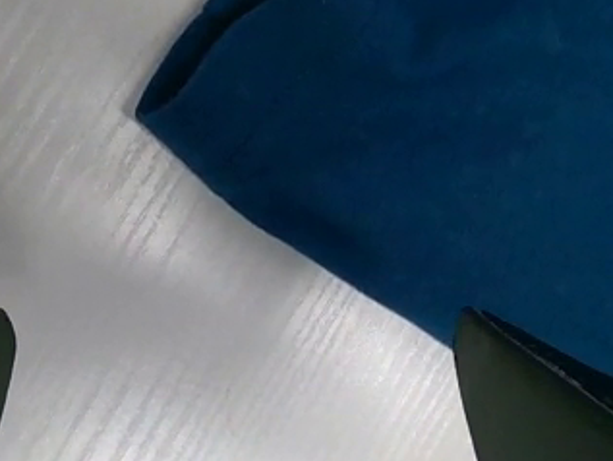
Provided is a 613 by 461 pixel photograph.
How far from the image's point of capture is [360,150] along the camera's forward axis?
0.574 feet

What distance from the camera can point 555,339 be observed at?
8.02 inches

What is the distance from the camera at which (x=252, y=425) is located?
182mm

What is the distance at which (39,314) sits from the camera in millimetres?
159

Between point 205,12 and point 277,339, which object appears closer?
point 205,12

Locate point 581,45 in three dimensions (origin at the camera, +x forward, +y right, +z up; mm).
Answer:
(191, 66, 45)

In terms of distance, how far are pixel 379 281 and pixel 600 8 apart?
0.281 feet

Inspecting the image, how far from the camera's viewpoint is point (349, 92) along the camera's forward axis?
17.1 centimetres

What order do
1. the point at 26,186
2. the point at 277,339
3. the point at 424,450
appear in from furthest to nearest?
the point at 424,450 > the point at 277,339 > the point at 26,186

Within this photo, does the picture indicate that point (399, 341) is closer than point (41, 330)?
No

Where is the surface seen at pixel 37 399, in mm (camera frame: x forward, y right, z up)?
(162, -59, -37)

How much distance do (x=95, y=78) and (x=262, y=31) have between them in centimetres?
3.7

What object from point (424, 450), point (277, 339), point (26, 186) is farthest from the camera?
point (424, 450)

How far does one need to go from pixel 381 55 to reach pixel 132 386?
9.4 cm

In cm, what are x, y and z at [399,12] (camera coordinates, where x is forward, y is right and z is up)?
(17.3, 2.0, 4.9)

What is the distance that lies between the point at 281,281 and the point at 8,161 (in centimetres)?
6.7

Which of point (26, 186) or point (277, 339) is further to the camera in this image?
point (277, 339)

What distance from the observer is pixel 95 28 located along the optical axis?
0.153 meters

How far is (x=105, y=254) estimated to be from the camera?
162 millimetres

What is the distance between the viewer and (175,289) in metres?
0.169

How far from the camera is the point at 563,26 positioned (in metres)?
0.189

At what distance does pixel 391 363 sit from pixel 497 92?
0.071 meters

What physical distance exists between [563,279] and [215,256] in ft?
0.302
